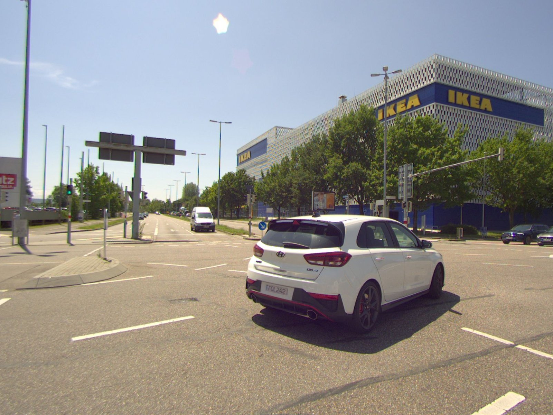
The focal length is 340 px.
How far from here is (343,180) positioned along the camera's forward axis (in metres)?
51.4

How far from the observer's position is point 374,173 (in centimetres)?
4535

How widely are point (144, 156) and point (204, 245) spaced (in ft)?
34.2

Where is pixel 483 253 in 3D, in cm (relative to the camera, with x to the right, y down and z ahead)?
(852, 181, 1380)

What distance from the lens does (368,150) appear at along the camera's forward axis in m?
51.4

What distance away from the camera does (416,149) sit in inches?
1635

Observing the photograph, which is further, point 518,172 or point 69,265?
point 518,172

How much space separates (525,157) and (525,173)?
5.98 ft

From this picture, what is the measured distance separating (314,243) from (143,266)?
687cm

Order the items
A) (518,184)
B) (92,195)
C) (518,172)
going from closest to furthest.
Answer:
(518,172) < (518,184) < (92,195)

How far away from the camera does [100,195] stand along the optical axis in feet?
218

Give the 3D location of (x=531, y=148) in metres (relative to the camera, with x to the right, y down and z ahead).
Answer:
(29.92, -6.68, 39.24)

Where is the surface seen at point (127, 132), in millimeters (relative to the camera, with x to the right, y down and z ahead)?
(-10024, -4842, 23247)

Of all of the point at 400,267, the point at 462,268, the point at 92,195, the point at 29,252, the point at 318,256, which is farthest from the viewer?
the point at 92,195

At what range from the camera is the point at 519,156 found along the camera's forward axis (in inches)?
1533

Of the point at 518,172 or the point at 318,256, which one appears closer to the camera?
the point at 318,256

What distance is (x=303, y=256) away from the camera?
3.67 meters

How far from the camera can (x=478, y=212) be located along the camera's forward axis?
62.5m

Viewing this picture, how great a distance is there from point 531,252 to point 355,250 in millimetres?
14509

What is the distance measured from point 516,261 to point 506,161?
126 ft

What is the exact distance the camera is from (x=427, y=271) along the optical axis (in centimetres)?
571

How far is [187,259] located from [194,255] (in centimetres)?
122

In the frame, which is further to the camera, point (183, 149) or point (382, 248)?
point (183, 149)
